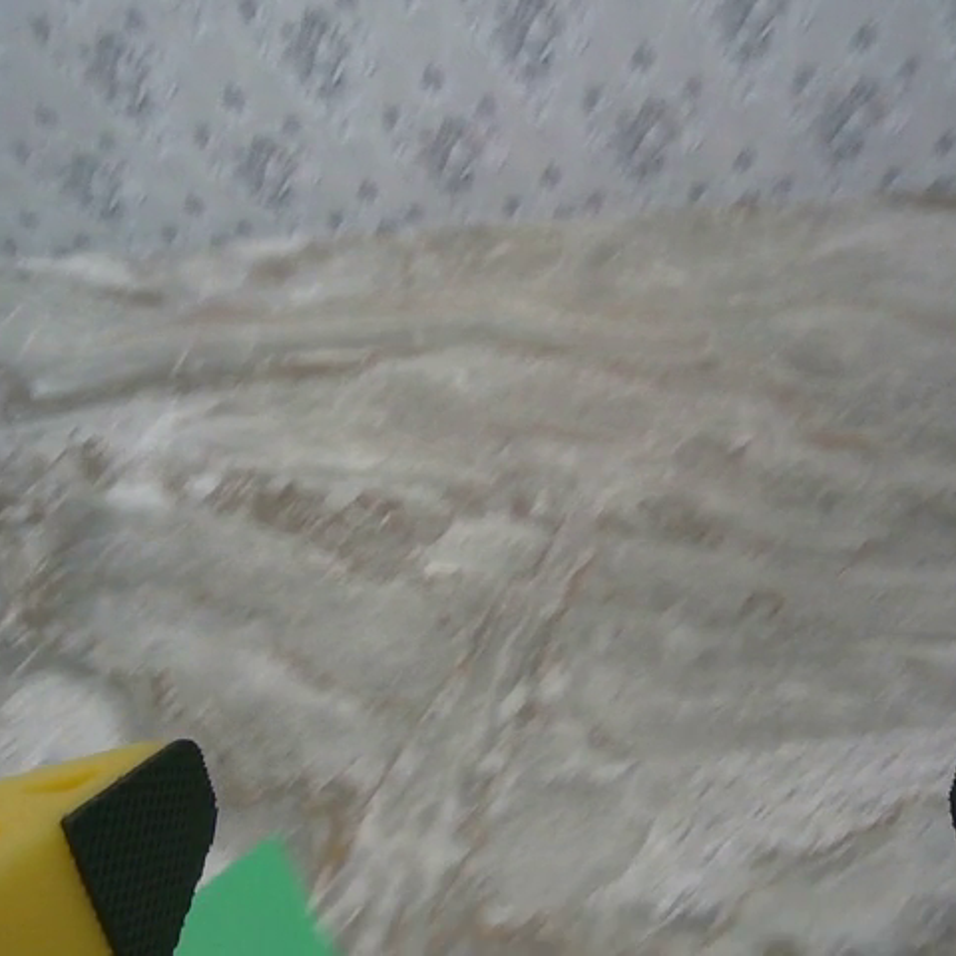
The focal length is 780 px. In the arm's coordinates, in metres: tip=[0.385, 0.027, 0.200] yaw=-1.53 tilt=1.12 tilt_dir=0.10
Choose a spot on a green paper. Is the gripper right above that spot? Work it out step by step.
Green paper: at (255, 907)
Where the gripper would land: below the picture
Error right in the picture ≈ -0.132 m
Error up in the picture ≈ 0.019 m
Picture right, in the arm's axes = (cos(yaw), sin(yaw)) = (cos(-1.53), sin(-1.53)) = (0.041, -0.999)
Picture up, in the arm's axes = (-sin(yaw), cos(yaw)) = (0.999, 0.041)
Move = error right · picture right + error up · picture up = -0.132 · (0.041, -0.999) + 0.019 · (0.999, 0.041) = (0.014, 0.133) m
Target = tip + move = (0.385, 0.027) + (0.014, 0.133) = (0.399, 0.160) m
Distance to move = √(0.014² + 0.133²) = 0.134 m
Lined up (within 0.02 m)? 0.134 ≥ 0.02, so no
